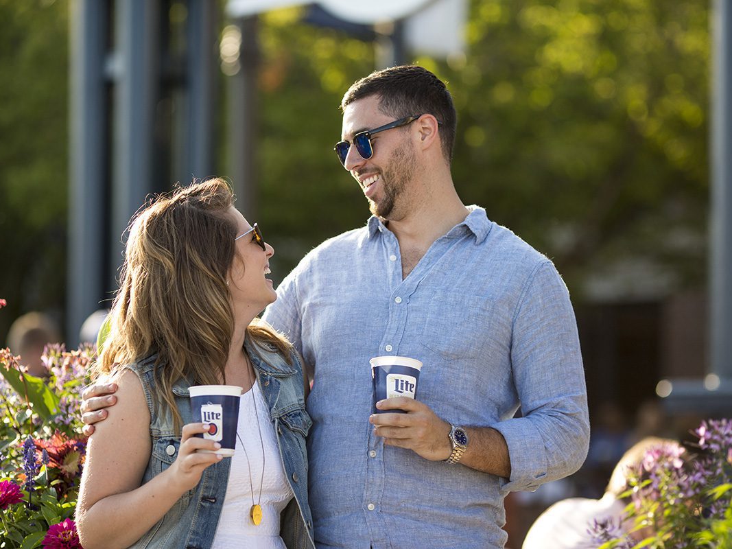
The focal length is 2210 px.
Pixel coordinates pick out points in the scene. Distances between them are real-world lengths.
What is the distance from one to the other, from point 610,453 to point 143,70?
418 inches

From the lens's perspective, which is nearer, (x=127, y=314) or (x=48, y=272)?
(x=127, y=314)

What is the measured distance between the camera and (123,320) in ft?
19.2

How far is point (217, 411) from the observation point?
5070 mm

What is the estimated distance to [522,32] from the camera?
2761 centimetres

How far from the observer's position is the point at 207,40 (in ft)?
54.6

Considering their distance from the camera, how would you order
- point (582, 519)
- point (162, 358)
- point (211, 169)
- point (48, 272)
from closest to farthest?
point (162, 358) → point (582, 519) → point (211, 169) → point (48, 272)

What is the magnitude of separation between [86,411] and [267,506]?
633 millimetres

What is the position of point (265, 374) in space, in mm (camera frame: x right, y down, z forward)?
(-279, 278, 6171)

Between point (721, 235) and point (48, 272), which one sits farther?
point (48, 272)

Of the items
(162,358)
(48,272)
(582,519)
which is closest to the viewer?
(162,358)

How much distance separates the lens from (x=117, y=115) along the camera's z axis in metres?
16.6

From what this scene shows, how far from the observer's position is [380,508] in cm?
608

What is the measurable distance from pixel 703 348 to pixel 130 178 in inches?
1015

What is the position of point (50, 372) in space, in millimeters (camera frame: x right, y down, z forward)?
(-977, 303, 6867)

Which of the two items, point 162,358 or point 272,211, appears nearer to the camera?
point 162,358

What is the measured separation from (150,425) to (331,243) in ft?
5.18

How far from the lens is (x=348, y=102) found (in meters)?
6.75

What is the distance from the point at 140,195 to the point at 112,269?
84cm

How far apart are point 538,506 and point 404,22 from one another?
4.51 meters

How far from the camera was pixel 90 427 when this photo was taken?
17.7 ft

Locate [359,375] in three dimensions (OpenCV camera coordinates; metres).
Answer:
(-0.02, 0.29, 6.30)

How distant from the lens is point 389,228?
6.83m
